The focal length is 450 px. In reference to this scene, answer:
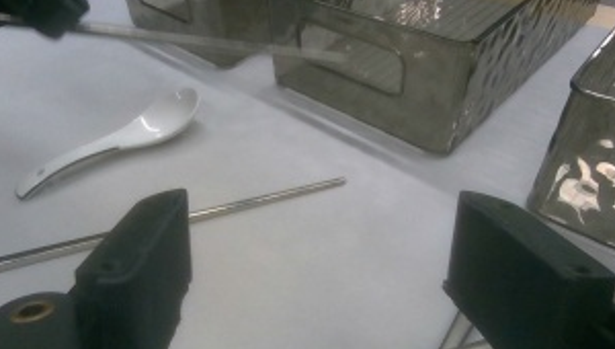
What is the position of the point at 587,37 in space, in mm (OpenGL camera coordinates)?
(229, 111, -381)

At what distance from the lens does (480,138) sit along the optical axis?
0.29 metres

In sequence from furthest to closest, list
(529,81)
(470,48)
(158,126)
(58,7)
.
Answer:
(529,81) → (158,126) → (470,48) → (58,7)

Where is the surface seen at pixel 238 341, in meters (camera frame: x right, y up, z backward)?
(-0.031, -0.076, -0.198)

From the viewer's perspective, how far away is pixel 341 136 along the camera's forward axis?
302 mm

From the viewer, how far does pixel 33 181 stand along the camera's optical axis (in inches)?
10.82

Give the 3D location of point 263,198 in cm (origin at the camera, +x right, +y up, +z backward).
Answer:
(-2.6, -1.4, -26.2)

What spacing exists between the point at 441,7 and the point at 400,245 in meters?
0.29

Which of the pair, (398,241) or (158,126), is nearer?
(398,241)

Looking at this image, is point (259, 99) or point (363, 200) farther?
point (259, 99)

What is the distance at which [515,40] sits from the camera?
0.28 metres

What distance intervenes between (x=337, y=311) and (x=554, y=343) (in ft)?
0.47

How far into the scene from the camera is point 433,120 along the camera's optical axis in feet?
0.87

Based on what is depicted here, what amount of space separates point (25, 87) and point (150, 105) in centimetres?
12.7

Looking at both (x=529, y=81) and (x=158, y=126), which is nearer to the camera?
(x=158, y=126)

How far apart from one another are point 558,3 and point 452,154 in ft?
0.42

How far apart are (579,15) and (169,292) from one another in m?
0.40

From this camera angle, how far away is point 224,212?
10.07 inches

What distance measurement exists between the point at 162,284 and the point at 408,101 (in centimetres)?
22.0

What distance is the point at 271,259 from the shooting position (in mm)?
230

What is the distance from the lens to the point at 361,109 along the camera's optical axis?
0.991ft

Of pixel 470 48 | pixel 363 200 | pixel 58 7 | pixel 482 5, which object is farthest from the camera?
pixel 482 5

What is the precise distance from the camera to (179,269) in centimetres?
8.8
